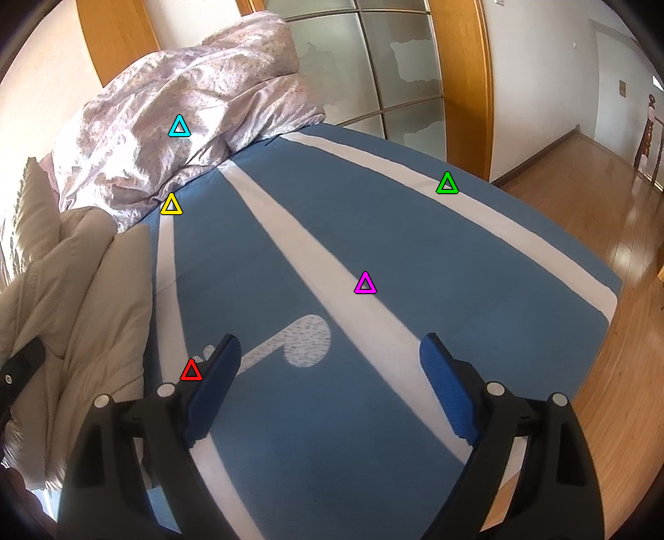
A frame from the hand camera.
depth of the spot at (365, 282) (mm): 164
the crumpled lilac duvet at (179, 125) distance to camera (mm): 336
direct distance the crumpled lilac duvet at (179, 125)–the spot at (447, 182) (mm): 433
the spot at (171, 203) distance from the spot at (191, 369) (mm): 398
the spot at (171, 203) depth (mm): 369
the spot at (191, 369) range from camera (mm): 79
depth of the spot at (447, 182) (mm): 214
